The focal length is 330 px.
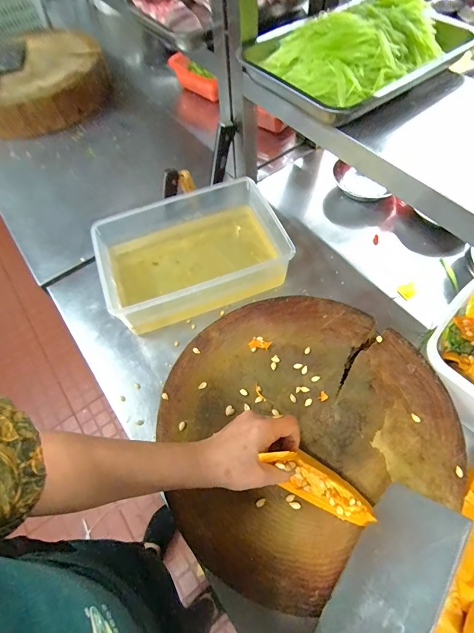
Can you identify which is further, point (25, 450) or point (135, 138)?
point (135, 138)

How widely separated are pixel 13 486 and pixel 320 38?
69.8 centimetres

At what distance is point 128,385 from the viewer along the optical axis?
60.2 cm

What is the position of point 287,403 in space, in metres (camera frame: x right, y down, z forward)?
(0.071, 0.122, 0.472)

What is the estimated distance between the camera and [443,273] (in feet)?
2.28

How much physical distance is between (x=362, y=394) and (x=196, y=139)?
2.959 ft

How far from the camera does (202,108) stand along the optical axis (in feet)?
3.44

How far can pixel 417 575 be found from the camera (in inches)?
11.76

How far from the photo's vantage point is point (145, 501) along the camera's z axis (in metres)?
1.24

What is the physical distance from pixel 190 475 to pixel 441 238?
2.429 feet

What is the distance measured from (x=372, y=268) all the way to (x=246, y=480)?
52.9 cm

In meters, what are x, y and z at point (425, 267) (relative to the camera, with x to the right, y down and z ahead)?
(0.397, -0.103, 0.705)

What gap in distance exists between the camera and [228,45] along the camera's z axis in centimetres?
61.6

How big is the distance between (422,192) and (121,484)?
3.040 feet

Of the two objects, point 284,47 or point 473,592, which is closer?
point 473,592

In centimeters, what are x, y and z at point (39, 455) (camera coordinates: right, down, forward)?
(-17.8, 12.6, 30.2)

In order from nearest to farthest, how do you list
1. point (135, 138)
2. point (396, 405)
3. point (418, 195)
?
point (396, 405), point (418, 195), point (135, 138)

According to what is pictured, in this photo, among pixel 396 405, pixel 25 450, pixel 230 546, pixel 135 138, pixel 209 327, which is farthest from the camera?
pixel 135 138

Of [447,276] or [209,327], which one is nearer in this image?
[209,327]

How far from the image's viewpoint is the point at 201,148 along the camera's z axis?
1018mm

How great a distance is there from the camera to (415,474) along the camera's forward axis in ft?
1.36

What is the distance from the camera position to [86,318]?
687 millimetres

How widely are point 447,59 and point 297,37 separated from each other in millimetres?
248
